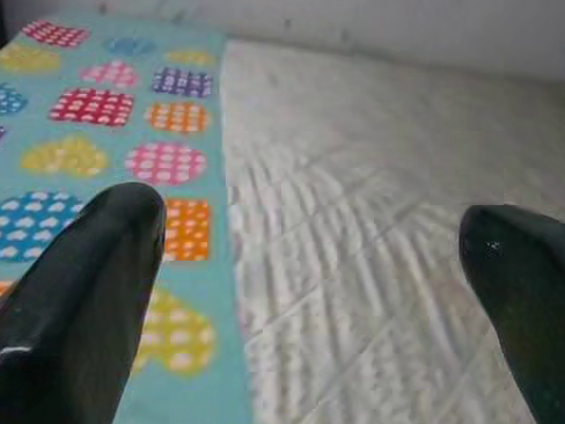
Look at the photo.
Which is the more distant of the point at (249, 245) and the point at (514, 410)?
point at (249, 245)
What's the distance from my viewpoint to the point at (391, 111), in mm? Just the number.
1072
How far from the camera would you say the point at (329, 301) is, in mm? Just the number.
558
